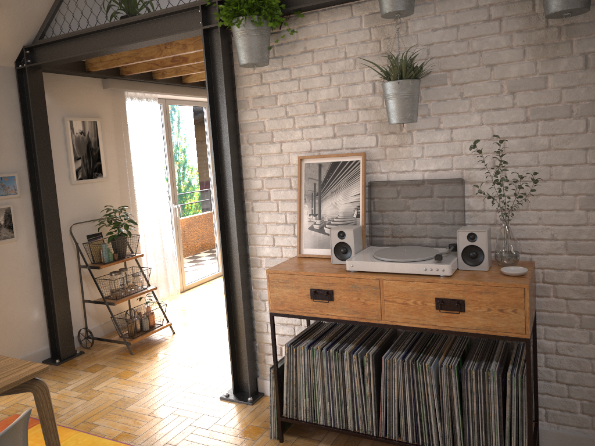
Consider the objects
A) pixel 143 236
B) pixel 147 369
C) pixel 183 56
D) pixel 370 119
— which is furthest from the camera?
pixel 143 236

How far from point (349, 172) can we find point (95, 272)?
9.58ft

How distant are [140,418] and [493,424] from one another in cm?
207

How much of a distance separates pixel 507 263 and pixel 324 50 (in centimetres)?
149

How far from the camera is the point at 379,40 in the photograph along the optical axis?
2.74 m

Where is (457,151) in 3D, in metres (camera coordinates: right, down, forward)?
(0.82, -0.25, 2.62)

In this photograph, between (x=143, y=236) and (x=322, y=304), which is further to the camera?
(x=143, y=236)

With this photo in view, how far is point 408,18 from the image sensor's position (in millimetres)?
2656

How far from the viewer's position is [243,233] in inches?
129

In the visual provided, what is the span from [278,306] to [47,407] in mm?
1132

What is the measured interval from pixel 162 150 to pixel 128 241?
1277mm

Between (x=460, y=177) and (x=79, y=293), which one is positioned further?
(x=79, y=293)

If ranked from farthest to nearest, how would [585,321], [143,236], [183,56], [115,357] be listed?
[143,236], [183,56], [115,357], [585,321]

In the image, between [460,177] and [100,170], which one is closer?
[460,177]

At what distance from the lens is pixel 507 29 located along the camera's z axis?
2.45 meters

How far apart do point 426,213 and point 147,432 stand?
80.0 inches

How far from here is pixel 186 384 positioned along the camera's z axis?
361cm

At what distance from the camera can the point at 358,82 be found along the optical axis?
2820mm

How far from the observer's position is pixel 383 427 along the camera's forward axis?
99.2 inches

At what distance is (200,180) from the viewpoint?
640 cm

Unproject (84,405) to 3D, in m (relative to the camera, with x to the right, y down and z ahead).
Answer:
(-1.41, 1.35, 3.40)

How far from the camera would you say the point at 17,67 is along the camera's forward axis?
13.1 feet

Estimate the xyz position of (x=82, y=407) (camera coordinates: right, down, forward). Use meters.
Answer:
(-1.41, 1.35, 3.37)
